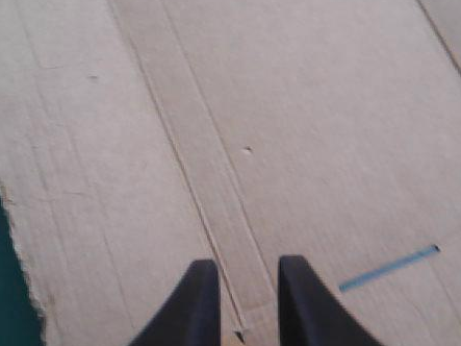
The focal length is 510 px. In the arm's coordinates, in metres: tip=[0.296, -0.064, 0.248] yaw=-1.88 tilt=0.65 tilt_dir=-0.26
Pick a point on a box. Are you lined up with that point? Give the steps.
Box: at (278, 92)
Where the gripper would land if lowered vertically: (258, 304)
Error right in the picture ≈ 0.017 m
Error up in the picture ≈ 0.125 m
Picture right, in the arm's axes = (cos(yaw), sin(yaw)) = (cos(-1.88), sin(-1.88)) = (-0.304, -0.953)
Picture up, in the arm's axes = (-sin(yaw), cos(yaw)) = (0.953, -0.304)
Move = error right × picture right + error up × picture up = 0.017 × (-0.304, -0.953) + 0.125 × (0.953, -0.304) = (0.114, -0.054) m
Goal = tip + move = (0.296, -0.064) + (0.114, -0.054) = (0.410, -0.118) m
Length of the move = √(0.114² + (-0.054)²) = 0.126 m
Lined up (within 0.02 m)? 0.126 ≥ 0.02, so no
